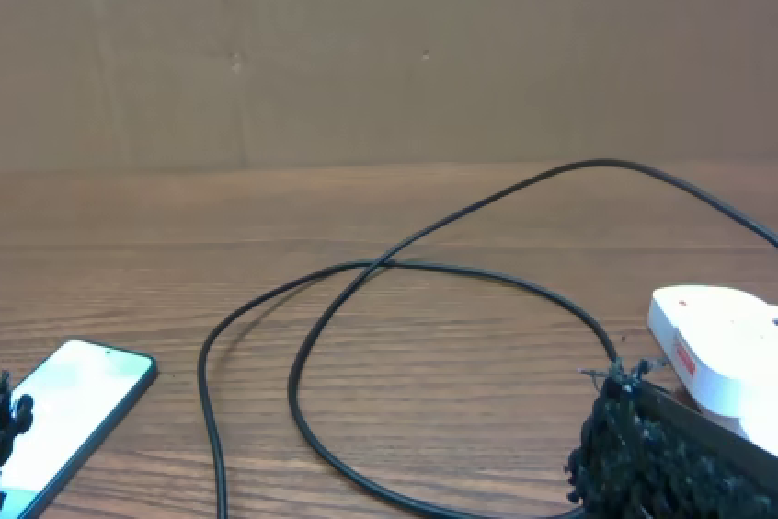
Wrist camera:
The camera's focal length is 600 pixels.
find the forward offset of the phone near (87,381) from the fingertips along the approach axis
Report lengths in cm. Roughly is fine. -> 21 cm
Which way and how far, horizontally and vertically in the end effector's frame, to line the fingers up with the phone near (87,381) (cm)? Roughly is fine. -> Left by 13 cm; down by 19 cm
